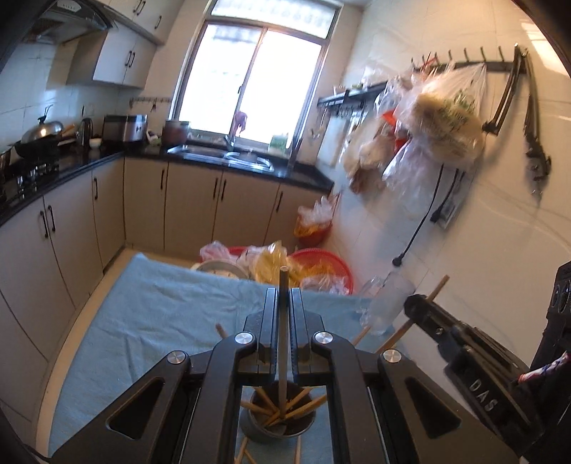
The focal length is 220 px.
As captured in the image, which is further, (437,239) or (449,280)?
(437,239)

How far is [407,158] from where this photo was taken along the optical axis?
0.56m

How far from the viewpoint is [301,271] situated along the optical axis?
3.006 feet

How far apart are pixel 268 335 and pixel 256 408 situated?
18.5 centimetres

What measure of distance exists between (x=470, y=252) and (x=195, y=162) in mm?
1379

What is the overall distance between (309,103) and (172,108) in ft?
3.79

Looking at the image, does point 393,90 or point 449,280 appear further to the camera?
point 393,90

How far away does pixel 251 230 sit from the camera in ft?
4.81

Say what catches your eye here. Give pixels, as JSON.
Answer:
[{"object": "chopstick", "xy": [284, 321]}]

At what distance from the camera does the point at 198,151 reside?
1.39 metres

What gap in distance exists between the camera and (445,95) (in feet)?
1.11

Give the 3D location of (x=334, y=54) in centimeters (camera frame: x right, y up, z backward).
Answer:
(43.1, 157.0, -134.9)

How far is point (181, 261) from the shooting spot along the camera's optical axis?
149.6 centimetres

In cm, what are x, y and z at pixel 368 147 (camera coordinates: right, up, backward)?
(35.2, 38.0, -81.8)

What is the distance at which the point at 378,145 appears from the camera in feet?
2.60

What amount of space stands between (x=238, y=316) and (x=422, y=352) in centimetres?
53.7

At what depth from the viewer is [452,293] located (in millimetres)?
452

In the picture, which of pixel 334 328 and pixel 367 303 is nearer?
pixel 334 328
